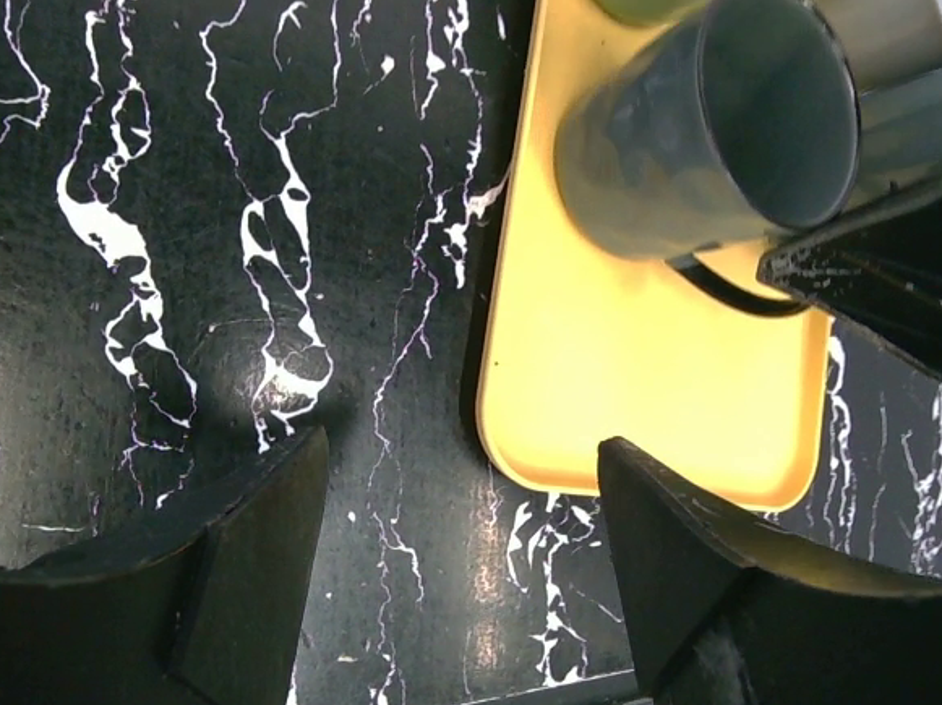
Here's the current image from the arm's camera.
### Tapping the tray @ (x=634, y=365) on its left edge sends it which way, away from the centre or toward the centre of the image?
away from the centre

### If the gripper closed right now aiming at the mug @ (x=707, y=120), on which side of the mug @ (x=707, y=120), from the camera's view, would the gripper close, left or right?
left

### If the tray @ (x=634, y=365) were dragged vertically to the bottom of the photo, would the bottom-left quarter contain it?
no

